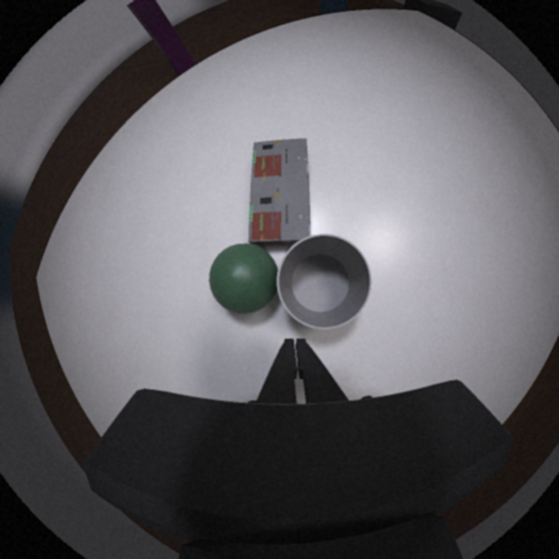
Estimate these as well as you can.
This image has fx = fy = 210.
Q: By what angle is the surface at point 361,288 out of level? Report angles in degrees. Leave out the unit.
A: 89
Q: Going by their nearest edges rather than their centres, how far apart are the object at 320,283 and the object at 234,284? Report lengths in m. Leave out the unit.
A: 0.005
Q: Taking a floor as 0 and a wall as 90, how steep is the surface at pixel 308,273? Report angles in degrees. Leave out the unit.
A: 0
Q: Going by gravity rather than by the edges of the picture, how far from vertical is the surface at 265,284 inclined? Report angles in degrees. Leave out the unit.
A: 38
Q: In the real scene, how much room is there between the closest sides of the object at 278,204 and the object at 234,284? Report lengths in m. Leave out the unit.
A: 0.005
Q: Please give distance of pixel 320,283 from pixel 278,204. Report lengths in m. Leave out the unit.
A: 0.093
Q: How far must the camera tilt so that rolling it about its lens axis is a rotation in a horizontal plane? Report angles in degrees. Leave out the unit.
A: 9
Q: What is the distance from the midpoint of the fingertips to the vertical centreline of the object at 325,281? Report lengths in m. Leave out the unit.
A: 0.045
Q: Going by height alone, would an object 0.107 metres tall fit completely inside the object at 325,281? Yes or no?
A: no
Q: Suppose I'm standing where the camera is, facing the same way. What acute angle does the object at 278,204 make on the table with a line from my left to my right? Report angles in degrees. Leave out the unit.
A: 90
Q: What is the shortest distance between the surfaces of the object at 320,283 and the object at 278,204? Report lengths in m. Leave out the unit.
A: 0.007
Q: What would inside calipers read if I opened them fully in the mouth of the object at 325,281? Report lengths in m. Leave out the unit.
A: 0.068
